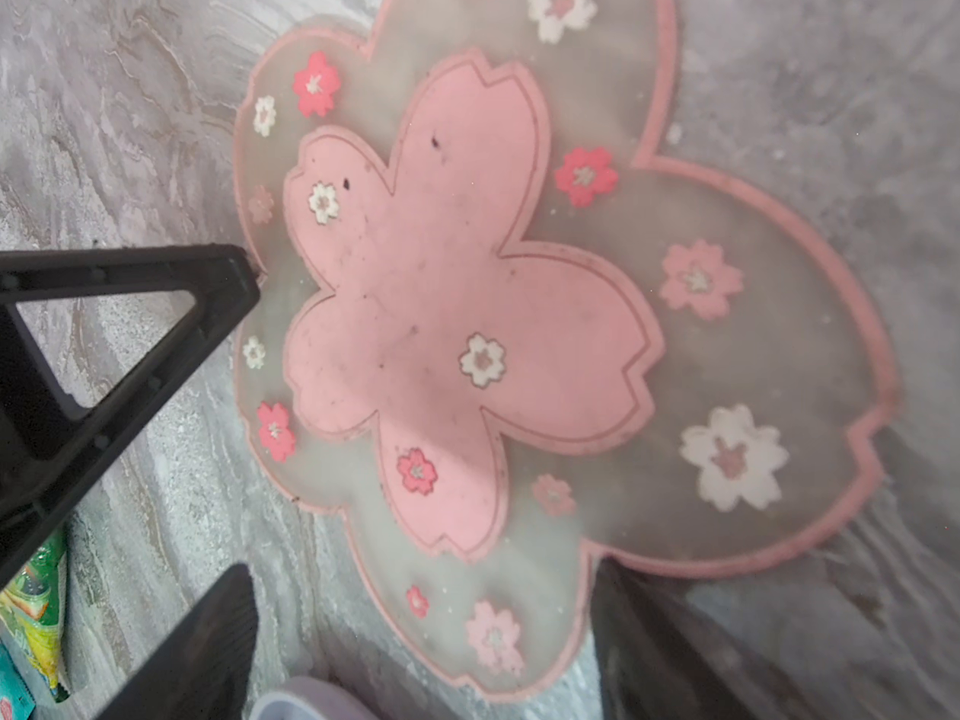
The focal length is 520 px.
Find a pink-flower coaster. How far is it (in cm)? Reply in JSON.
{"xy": [563, 356], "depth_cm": 9.6}
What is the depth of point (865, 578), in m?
0.072
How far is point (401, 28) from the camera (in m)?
0.113
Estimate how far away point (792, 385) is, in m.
0.075
